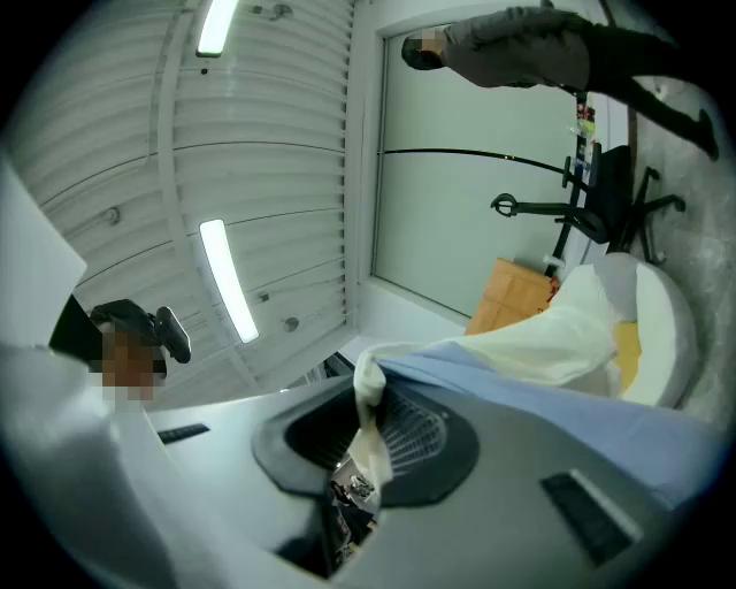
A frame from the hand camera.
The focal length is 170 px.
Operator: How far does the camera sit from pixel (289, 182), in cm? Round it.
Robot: approx. 134 centimeters
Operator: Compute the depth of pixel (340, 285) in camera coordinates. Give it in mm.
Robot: approx. 2389 millimeters
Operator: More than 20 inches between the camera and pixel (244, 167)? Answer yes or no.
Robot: yes
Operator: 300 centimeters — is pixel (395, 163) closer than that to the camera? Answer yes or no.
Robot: yes
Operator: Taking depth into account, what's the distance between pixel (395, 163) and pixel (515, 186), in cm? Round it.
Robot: approx. 119 centimeters
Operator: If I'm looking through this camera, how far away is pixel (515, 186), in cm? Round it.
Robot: approx. 99 centimeters
